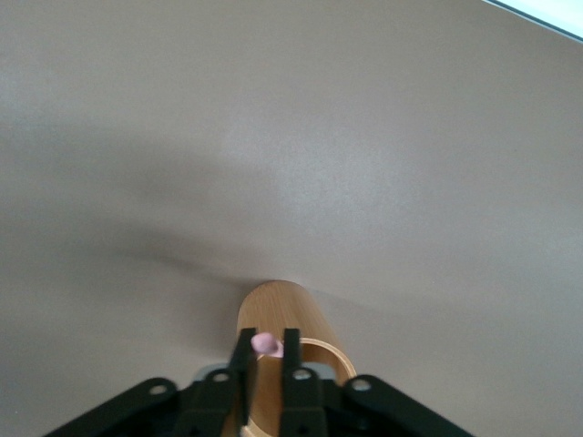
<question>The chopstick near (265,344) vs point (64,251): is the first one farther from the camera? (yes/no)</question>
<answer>No.</answer>
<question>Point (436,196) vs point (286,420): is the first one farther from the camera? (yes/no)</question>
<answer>Yes.</answer>
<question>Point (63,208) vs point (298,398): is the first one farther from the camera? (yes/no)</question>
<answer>Yes.</answer>
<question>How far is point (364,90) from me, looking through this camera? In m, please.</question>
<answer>0.324</answer>
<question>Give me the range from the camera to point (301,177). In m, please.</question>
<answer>0.327</answer>
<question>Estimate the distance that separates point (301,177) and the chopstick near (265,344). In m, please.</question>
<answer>0.197</answer>
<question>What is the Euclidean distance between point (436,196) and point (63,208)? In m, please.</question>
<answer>0.345</answer>
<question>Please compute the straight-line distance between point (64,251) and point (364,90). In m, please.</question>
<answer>0.307</answer>
